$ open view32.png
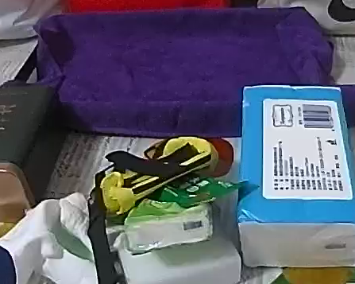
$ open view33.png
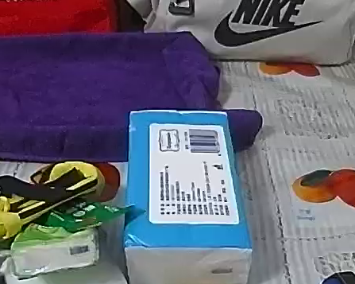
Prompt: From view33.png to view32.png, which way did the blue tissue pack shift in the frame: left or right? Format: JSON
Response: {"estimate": "right"}

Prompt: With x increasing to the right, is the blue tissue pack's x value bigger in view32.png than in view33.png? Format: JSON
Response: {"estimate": "yes"}

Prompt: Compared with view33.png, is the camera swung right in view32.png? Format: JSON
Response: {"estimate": "no"}

